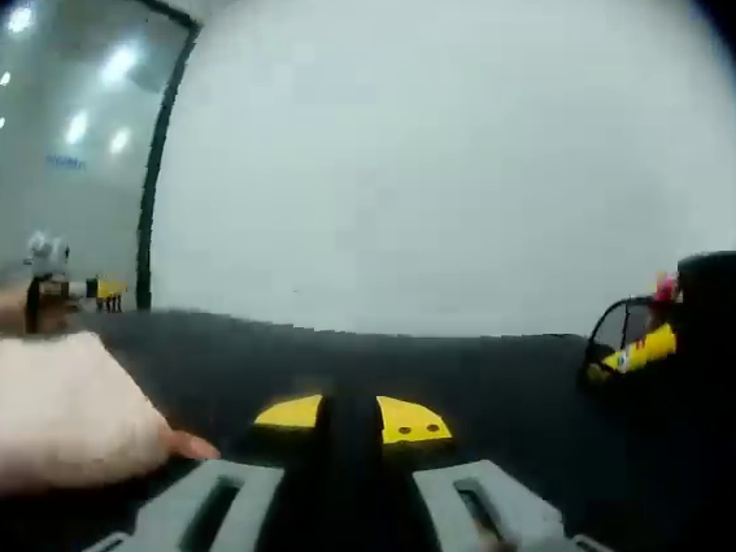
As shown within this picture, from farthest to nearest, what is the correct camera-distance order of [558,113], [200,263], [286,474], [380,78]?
[200,263] → [380,78] → [558,113] → [286,474]

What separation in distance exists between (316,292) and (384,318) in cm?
16.9

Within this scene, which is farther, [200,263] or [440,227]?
[200,263]

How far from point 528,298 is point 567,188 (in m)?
0.240

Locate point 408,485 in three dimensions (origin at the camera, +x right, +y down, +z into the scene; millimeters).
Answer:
(11, 54, 55)

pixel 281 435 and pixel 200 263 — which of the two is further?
pixel 200 263

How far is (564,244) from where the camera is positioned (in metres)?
0.443

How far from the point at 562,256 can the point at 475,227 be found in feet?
0.639

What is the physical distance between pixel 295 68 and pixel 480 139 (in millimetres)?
562

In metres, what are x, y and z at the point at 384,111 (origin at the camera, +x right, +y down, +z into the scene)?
(0.043, -0.379, 0.548)

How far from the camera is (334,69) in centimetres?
57.6

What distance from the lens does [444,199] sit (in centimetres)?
52.5

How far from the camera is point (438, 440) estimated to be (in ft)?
0.250

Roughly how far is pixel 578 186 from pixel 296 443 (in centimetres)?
61.8

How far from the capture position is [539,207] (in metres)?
0.457

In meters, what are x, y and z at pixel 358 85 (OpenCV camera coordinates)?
(-0.017, -0.473, 0.561)

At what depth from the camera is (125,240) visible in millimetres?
732

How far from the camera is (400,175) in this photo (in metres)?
0.551

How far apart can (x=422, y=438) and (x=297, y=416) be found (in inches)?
1.75

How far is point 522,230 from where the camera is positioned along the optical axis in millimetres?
475

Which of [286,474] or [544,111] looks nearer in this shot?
[286,474]

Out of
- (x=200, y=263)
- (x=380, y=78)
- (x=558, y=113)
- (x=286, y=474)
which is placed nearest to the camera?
(x=286, y=474)

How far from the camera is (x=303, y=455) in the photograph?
6.6 cm
